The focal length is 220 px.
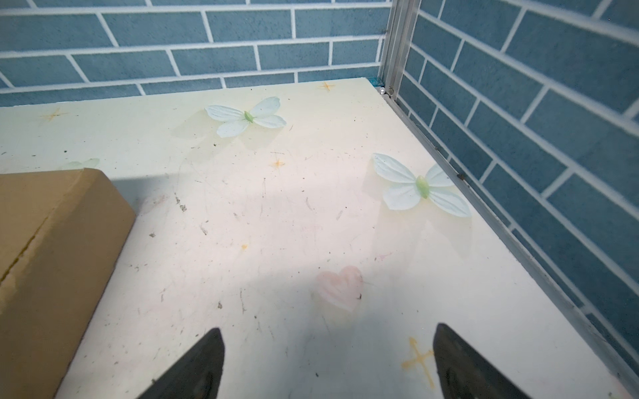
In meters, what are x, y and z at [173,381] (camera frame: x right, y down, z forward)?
(-0.045, 0.048, 0.066)

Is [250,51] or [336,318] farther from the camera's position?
[250,51]

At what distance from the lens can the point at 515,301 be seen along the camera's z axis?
0.174 m

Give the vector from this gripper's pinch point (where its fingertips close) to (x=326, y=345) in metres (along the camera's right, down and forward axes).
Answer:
(0.002, 0.035, 0.055)

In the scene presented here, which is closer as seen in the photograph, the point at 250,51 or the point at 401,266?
the point at 401,266

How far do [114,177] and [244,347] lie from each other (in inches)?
8.71

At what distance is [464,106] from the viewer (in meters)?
0.304

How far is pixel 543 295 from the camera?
6.98 inches

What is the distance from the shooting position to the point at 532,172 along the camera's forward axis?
0.773ft

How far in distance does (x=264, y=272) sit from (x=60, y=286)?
0.390ft

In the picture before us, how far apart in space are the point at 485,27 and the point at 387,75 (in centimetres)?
18.5

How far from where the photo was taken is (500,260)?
194 mm

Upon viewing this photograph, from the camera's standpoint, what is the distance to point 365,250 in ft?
0.639

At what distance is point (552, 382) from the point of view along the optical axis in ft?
0.468

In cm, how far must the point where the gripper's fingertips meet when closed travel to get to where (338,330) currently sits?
6.8

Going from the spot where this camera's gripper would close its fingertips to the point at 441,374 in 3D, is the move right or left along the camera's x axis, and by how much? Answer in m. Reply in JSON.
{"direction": "right", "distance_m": 0.045}

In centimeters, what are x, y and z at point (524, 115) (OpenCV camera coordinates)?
(20.7, -9.1, 23.5)

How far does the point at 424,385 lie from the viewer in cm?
13.9

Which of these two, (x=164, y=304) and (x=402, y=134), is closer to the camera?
(x=164, y=304)

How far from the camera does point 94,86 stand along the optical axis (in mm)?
343

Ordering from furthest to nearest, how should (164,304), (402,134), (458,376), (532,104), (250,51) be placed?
(250,51) > (402,134) > (532,104) > (164,304) > (458,376)

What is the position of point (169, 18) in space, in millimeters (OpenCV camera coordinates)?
(-215, -247, 311)

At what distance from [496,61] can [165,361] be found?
15.64 inches

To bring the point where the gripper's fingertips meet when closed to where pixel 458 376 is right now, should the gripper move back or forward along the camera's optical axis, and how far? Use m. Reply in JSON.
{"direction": "back", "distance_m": 0.019}

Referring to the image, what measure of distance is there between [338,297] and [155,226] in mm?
171

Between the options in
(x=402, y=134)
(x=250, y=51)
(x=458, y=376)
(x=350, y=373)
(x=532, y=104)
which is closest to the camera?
(x=458, y=376)

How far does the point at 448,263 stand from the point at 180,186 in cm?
26.3
